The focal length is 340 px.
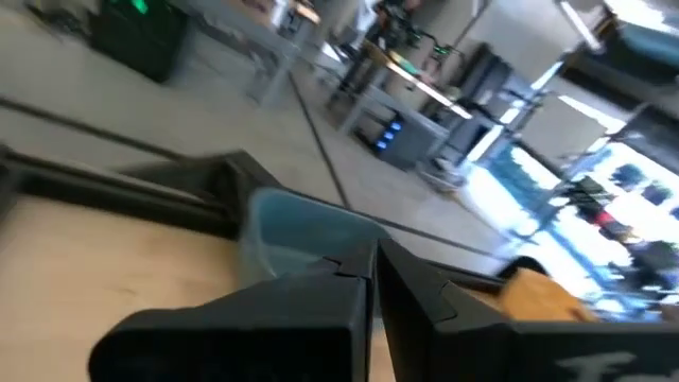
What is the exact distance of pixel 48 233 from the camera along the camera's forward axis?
22.0cm

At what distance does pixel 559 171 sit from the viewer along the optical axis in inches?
165.29

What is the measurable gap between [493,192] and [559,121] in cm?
116.7

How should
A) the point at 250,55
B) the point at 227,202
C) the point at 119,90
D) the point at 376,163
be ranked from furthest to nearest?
the point at 376,163
the point at 250,55
the point at 119,90
the point at 227,202

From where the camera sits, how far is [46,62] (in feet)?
5.652

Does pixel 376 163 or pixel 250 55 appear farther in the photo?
pixel 376 163

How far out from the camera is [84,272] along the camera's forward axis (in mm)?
214

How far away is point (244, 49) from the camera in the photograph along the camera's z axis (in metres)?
2.957

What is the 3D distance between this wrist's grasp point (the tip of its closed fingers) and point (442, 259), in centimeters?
266.6

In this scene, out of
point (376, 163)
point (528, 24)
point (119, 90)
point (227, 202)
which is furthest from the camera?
point (528, 24)

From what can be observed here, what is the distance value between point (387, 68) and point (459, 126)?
138.6 centimetres

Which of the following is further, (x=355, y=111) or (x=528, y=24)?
(x=528, y=24)

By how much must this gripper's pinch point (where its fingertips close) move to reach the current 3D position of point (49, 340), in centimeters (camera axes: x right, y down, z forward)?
(-16.4, 5.7, 6.9)

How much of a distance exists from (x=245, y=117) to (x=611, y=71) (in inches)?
173.05

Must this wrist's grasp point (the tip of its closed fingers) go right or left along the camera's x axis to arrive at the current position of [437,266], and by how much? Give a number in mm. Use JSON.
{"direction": "right", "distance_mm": 118}

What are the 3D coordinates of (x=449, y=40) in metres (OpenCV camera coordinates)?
(1.243, -1.795, 3.993)

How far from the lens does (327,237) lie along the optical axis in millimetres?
342

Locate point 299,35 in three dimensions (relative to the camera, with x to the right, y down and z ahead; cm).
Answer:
(-32.6, -120.1, 258.6)

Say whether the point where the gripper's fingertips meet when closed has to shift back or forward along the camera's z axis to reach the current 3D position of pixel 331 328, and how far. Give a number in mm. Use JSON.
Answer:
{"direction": "back", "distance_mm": 74}

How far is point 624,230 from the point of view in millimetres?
3719

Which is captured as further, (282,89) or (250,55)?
(282,89)

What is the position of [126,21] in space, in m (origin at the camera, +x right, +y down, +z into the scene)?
(-1.286, -1.027, 2.021)

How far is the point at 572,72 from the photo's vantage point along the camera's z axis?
171.38 inches

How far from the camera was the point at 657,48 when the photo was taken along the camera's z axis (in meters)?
3.856

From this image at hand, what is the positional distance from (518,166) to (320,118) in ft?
8.857

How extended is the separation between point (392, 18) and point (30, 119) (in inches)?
119.88

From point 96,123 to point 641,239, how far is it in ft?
15.825
